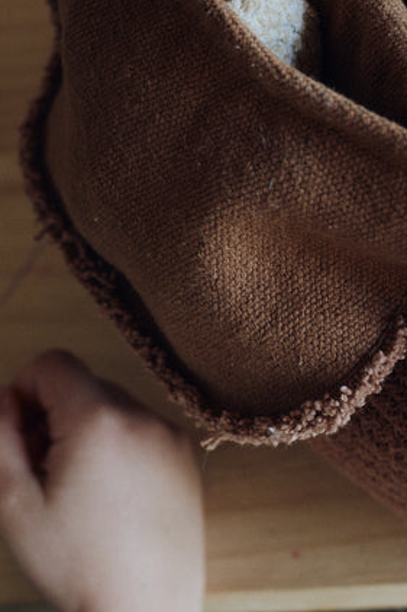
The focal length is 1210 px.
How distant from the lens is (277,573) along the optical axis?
530 millimetres

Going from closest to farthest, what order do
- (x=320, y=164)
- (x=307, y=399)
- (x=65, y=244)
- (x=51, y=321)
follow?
1. (x=320, y=164)
2. (x=307, y=399)
3. (x=65, y=244)
4. (x=51, y=321)

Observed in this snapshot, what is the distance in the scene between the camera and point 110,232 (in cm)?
40

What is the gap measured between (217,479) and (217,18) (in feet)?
0.86

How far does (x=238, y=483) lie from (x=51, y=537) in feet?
0.28

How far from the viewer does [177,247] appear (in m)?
0.38

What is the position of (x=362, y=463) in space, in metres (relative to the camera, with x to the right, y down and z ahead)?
(0.06, 0.06, 0.44)

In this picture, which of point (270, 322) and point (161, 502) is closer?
point (270, 322)

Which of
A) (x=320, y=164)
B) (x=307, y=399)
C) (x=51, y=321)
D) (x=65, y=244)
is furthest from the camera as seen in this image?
(x=51, y=321)

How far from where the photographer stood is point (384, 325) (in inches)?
14.6

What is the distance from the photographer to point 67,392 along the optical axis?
1.78 feet

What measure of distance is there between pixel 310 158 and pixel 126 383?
0.86ft

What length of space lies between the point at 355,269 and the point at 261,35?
0.08 metres

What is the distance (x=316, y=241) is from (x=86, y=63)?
10cm

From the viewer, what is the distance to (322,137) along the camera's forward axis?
331mm

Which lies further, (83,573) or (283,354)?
(83,573)

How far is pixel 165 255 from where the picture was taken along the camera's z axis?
15.1 inches

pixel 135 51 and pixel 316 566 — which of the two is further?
pixel 316 566

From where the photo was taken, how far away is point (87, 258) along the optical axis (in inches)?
18.2

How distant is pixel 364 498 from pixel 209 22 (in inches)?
10.1

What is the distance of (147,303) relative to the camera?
42cm

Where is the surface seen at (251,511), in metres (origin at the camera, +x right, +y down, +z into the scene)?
(0.02, 0.09, 0.54)

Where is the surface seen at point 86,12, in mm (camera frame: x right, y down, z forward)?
(-39, -97, 393)
